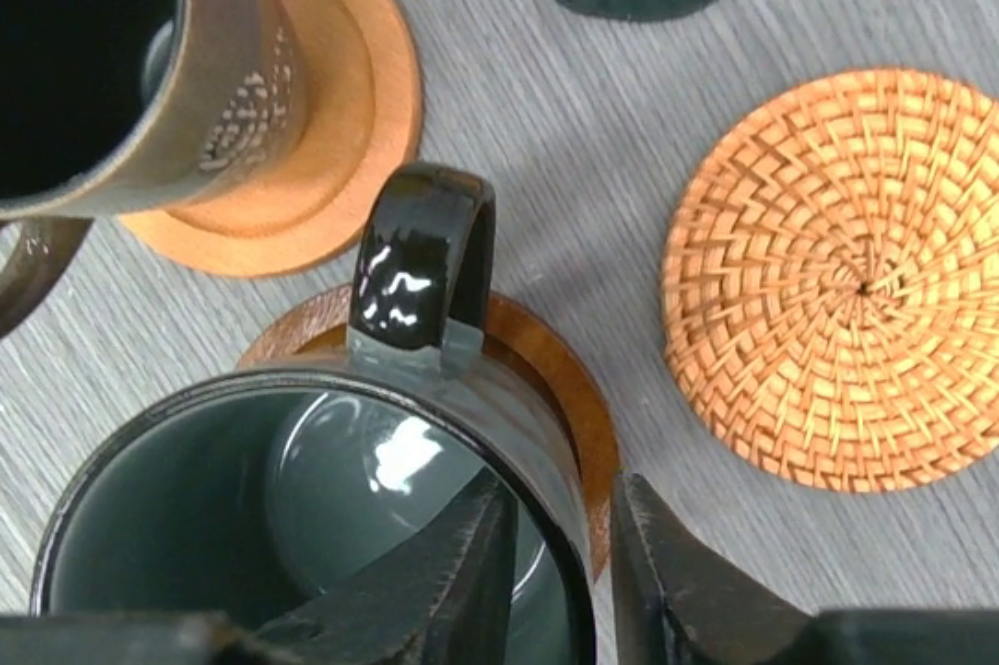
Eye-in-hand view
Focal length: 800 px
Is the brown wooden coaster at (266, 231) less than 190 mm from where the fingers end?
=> Yes
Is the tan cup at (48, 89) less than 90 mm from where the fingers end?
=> No
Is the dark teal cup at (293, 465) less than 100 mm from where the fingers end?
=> Yes
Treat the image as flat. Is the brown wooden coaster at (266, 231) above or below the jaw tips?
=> Above
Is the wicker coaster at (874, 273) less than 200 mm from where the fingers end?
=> Yes
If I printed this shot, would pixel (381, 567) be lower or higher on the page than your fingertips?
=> Lower
